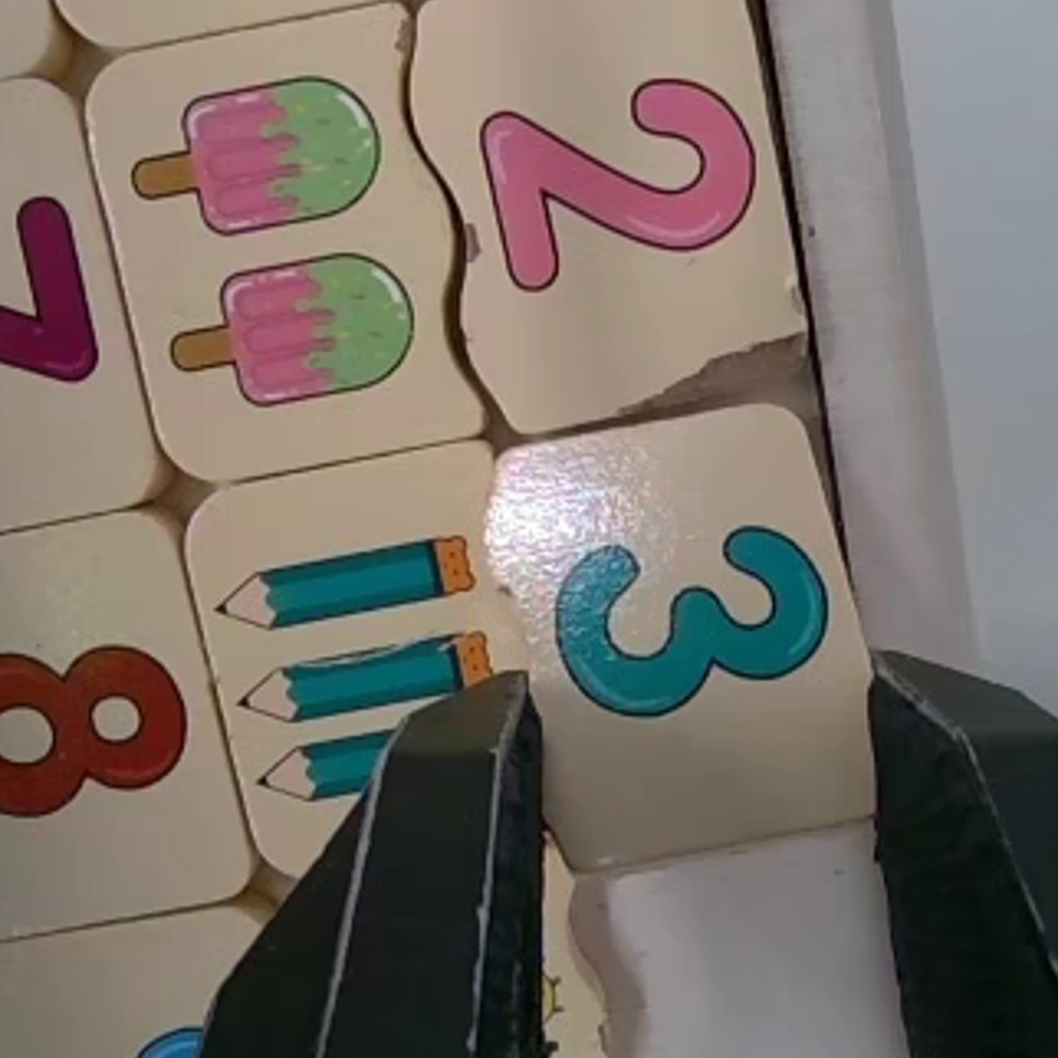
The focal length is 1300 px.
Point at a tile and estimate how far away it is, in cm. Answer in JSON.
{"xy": [589, 90], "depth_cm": 10.4}
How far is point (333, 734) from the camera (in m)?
0.113
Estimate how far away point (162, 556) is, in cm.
11.0
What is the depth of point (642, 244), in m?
0.106
